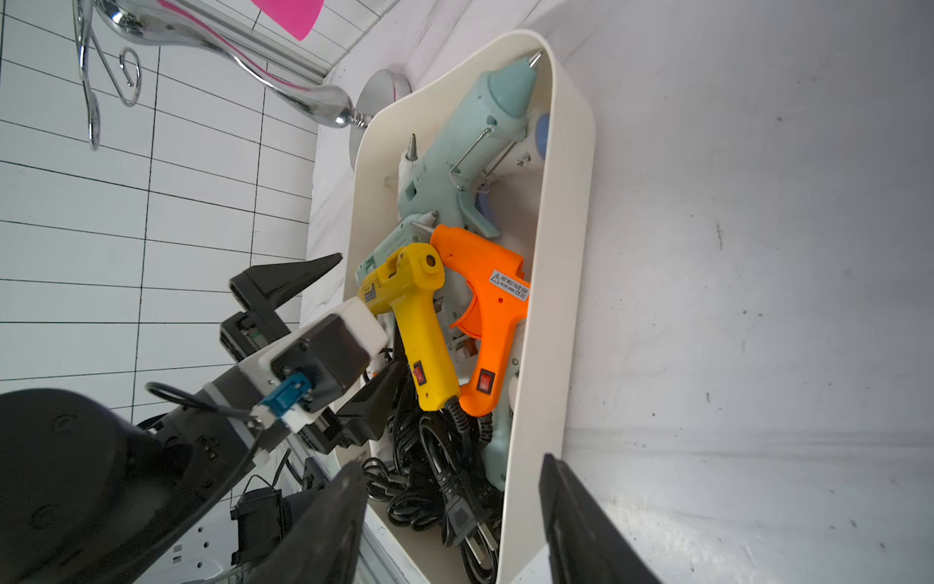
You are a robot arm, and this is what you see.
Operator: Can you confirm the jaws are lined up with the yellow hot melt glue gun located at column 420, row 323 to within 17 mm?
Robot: no
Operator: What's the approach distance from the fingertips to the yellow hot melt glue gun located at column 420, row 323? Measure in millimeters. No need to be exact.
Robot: about 116 mm
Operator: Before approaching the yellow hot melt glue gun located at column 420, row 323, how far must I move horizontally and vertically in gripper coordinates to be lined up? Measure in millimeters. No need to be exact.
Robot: 24 mm to the left; 23 mm down
